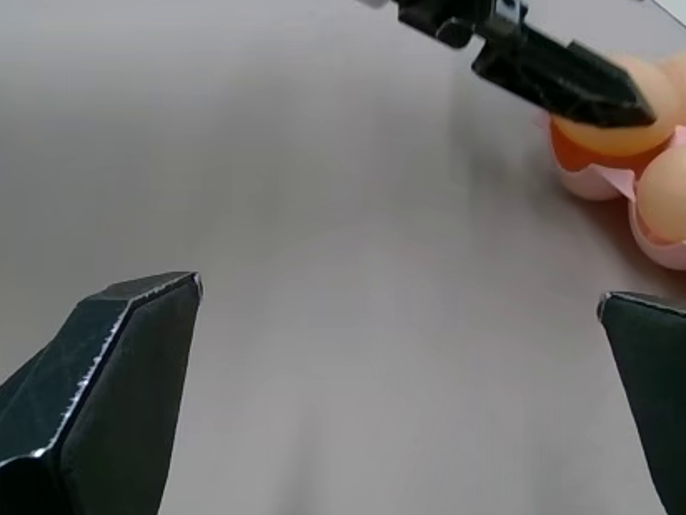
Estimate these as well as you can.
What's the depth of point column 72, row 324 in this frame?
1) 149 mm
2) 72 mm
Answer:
2)
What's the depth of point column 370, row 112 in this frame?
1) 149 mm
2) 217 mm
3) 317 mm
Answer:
3)
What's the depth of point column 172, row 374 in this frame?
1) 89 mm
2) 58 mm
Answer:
1)
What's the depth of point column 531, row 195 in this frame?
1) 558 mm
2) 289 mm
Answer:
2)
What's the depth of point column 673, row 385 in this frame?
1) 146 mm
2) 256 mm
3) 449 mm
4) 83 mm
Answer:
4)
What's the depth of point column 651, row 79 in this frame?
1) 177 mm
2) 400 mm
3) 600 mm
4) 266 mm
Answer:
4)
